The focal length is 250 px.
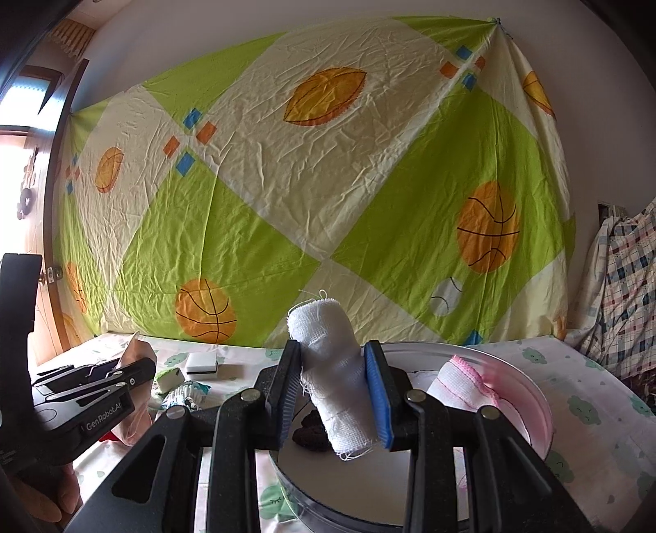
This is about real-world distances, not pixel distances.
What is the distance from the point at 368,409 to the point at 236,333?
1.413 feet

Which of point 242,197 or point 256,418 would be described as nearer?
point 256,418

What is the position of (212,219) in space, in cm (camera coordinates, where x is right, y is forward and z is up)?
(-21.1, 40.7, 11.1)

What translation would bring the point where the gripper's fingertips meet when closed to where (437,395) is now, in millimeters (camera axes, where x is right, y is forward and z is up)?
(105, 88, -76)

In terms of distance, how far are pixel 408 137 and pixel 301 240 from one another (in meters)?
0.248

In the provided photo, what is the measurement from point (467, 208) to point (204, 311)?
0.526 m

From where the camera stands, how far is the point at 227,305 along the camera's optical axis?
44.8cm

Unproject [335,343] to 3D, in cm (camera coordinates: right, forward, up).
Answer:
(0.2, 11.8, -2.9)

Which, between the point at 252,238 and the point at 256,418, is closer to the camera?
the point at 256,418

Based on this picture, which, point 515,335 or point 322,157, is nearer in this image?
point 322,157

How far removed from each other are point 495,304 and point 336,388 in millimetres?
421

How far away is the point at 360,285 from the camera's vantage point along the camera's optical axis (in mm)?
436

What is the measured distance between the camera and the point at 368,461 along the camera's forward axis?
194 mm

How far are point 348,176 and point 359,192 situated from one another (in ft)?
0.101

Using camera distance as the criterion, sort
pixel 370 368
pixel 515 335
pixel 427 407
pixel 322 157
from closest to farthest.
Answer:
pixel 427 407
pixel 370 368
pixel 322 157
pixel 515 335

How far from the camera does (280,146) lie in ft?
1.221

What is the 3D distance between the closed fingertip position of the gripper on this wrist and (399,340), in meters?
0.345

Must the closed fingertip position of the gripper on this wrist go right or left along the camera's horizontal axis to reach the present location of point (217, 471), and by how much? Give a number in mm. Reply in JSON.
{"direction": "left", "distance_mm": 28}

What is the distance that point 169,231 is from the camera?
1.373ft

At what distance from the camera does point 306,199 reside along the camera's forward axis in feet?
1.280

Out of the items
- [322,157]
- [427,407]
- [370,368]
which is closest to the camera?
[427,407]

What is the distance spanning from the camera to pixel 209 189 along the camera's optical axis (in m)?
0.396

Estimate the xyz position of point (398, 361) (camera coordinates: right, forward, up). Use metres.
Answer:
(0.094, 0.331, -0.110)

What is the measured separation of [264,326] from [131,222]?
39.2 centimetres

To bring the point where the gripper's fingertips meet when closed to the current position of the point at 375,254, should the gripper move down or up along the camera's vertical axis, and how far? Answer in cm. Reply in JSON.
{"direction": "up", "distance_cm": 8.3}

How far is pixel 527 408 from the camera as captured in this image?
179mm

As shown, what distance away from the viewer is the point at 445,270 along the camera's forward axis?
406 mm
